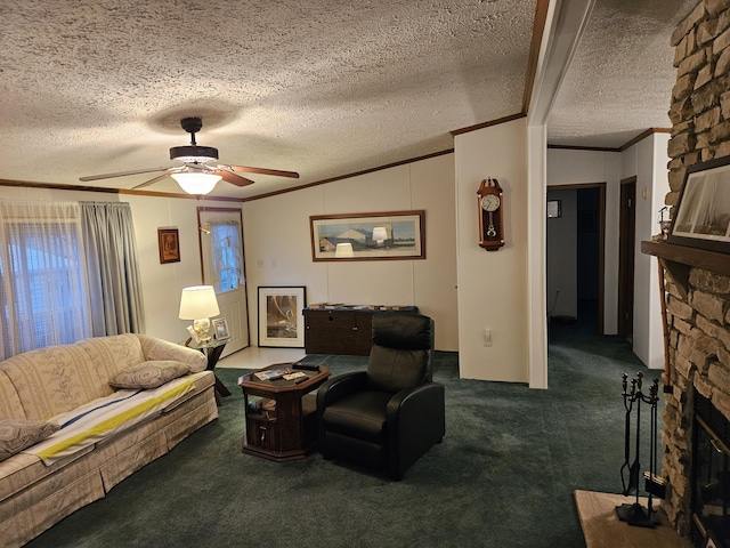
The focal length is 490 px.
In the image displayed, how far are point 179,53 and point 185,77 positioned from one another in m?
0.28

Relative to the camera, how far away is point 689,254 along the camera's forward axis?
1730mm

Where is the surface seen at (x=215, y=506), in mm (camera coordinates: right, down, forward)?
(-905, 1400, 2939)

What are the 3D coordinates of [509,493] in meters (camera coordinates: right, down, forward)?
(0.86, 1.31, 2.92)

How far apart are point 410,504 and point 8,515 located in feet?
7.12

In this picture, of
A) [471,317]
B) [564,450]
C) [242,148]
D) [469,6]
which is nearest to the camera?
[469,6]

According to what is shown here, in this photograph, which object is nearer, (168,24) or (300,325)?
(168,24)

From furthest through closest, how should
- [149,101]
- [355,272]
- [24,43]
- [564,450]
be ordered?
[355,272]
[564,450]
[149,101]
[24,43]

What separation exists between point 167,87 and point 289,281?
4.54m

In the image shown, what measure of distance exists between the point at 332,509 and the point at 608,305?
16.0 feet

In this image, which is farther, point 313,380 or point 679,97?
point 313,380

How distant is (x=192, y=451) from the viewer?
3668 millimetres

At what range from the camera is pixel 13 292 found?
3.67 meters

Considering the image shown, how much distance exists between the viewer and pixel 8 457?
2715mm

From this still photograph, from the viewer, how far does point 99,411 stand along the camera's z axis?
335 centimetres

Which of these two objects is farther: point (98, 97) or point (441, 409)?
point (441, 409)

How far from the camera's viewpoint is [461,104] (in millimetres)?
3812

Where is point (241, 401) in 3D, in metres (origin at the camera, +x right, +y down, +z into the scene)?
(-1.19, 1.23, 4.70)

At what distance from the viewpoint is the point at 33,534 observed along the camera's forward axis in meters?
2.71

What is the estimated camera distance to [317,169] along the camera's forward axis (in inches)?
220

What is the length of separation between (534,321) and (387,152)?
2.33 meters

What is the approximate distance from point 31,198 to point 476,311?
13.2 feet

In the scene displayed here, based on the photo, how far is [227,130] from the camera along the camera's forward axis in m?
3.41
